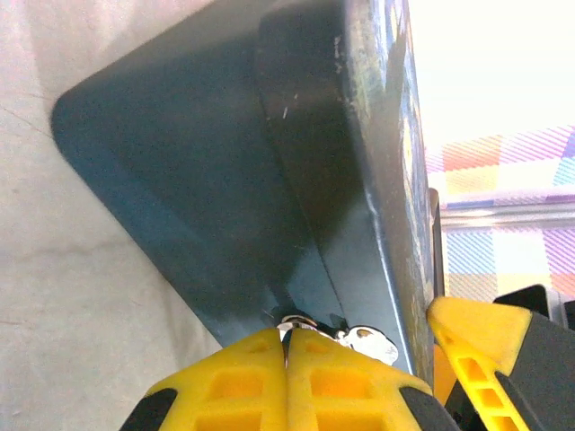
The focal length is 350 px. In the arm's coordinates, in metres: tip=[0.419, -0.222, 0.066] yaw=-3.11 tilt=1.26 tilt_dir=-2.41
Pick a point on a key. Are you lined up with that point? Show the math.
Key: at (368, 341)
Spot straight below the gripper: (152, 341)
Error right in the image ≈ 0.013 m
Error up in the image ≈ 0.002 m
Image right, in the arm's axes = (cos(yaw), sin(yaw)) = (cos(-3.11), sin(-3.11)) = (-1.000, -0.032)
Image up, in the arm's axes = (-sin(yaw), cos(yaw)) = (0.032, -1.000)
Move = error right × image right + error up × image up = 0.013 × (-1.000, -0.032) + 0.002 × (0.032, -1.000) = (-0.013, -0.002) m
Goal = tip + move = (0.419, -0.222) + (-0.013, -0.002) = (0.406, -0.224) m
Distance to move = √((-0.013)² + (-0.002)²) = 0.013 m
Lined up (within 0.02 m)? 0.013 < 0.02, so yes
